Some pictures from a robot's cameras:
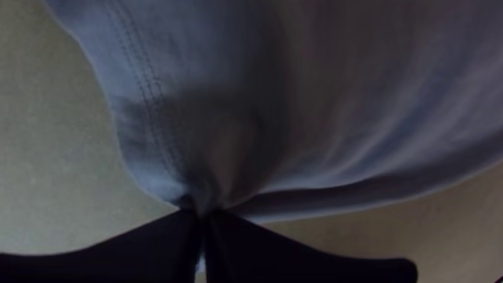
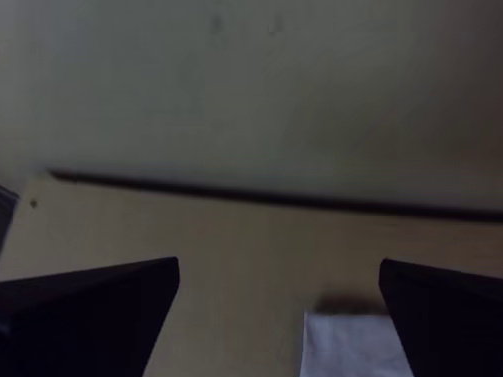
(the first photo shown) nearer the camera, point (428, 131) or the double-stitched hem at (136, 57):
The double-stitched hem at (136, 57).
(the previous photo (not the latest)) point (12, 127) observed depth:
9.2 centimetres.
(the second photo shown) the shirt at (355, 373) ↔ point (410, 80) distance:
18.0 centimetres.
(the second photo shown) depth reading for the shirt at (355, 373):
19.3 centimetres.
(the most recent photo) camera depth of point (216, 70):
17.8 centimetres.
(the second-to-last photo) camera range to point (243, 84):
9.8 centimetres.
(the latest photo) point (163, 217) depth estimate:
26.0 centimetres.
